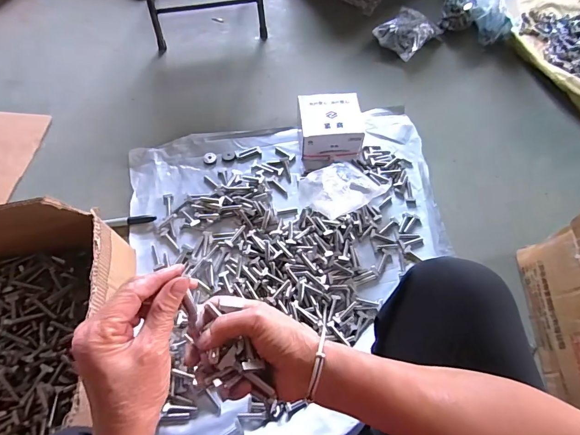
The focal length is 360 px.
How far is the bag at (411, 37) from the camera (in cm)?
108.2
